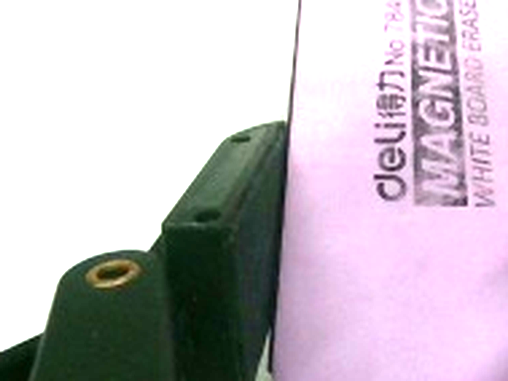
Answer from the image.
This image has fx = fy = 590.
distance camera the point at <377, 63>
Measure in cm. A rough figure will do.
I'd estimate 10 centimetres.

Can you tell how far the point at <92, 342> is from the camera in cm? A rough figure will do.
It's about 6 centimetres away.

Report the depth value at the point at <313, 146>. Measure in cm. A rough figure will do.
Approximately 10 centimetres.

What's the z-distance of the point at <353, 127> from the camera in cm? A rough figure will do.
Maybe 10 centimetres.

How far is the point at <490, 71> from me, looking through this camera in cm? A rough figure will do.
Looks like 9 centimetres.

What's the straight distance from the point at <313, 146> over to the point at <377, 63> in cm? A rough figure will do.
I get 2 centimetres.

